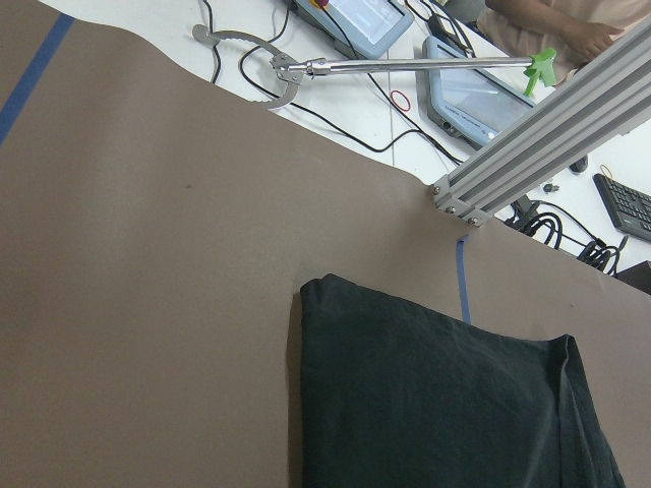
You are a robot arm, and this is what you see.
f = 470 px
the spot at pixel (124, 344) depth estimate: 0.28 meters
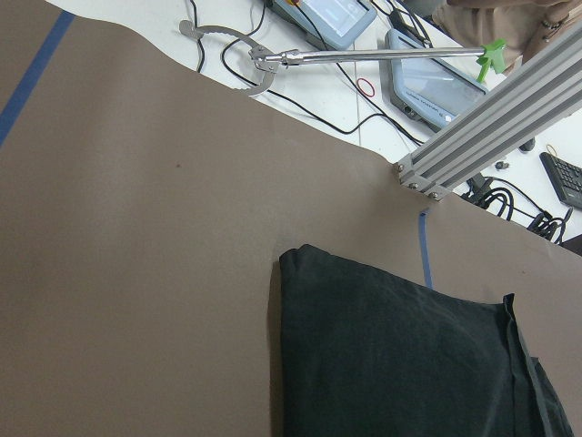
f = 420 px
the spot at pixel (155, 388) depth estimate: 0.26 meters
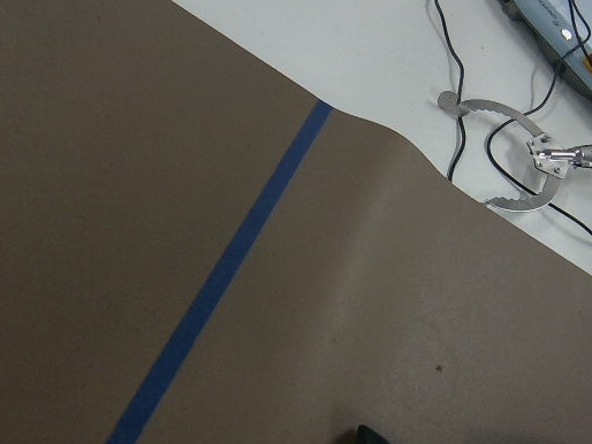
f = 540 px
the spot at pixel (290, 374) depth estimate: 0.25 meters
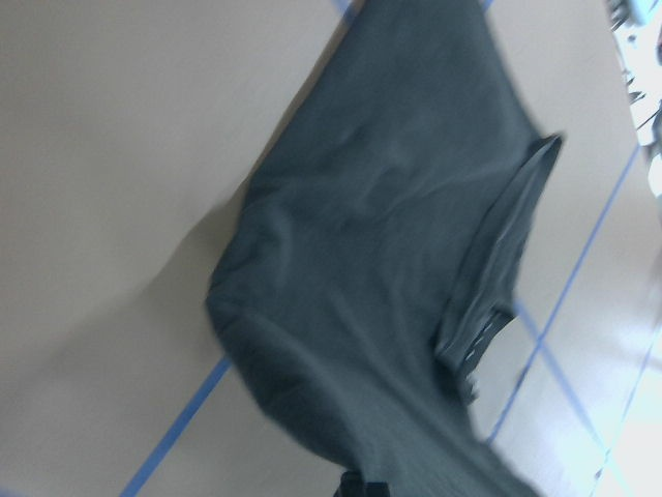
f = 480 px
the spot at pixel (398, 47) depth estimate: 0.40 meters
